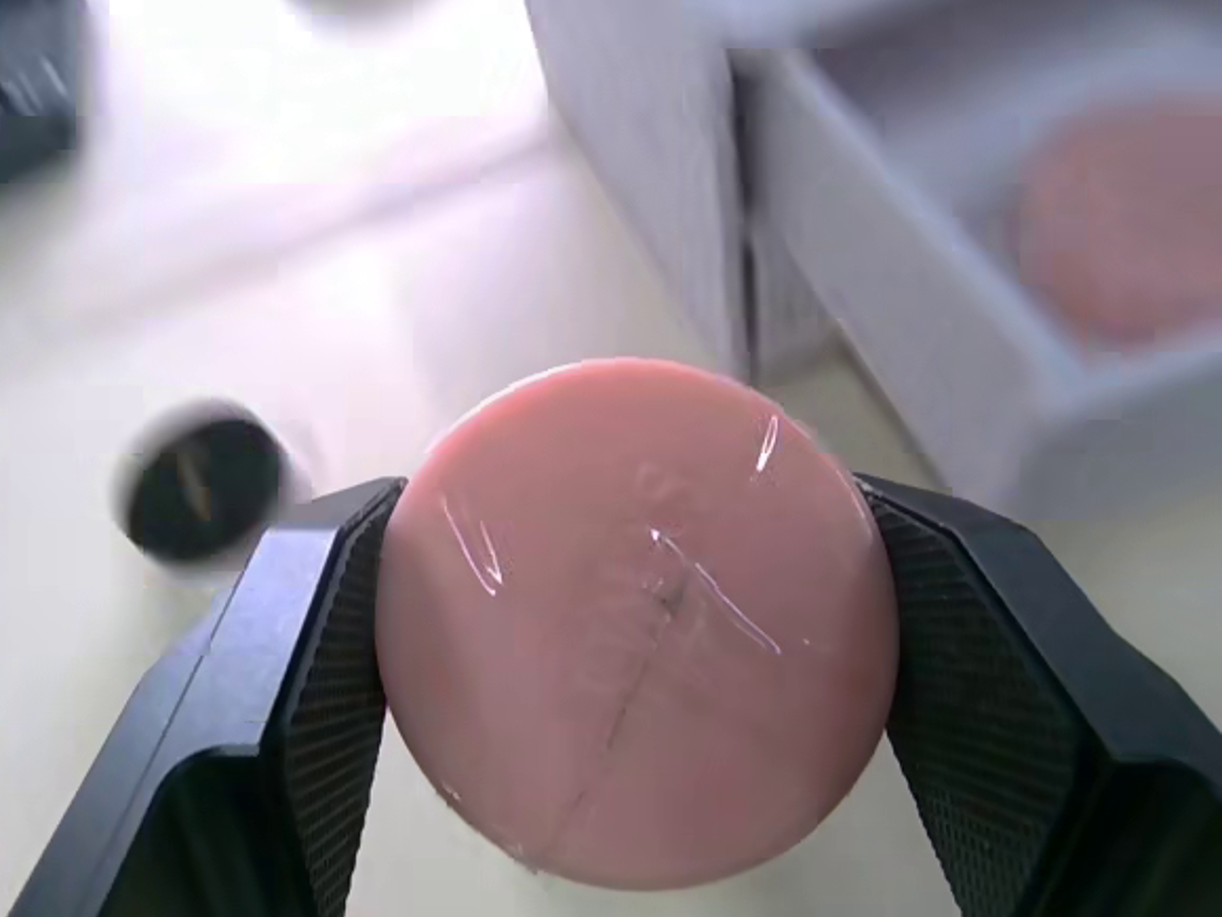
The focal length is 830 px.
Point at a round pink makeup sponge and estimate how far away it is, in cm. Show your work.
Location: (639, 635)
Endpoints: (378, 625), (894, 625)
Span in the image = 894 - 378 = 516 px
Actual span ≈ 5.1 cm
Distance from the camera = focal length × actual span / span in the image = 830 × 5.1 / 516 = 8.2 cm
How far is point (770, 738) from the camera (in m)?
0.077
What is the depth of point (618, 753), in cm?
7.7
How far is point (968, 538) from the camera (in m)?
0.073
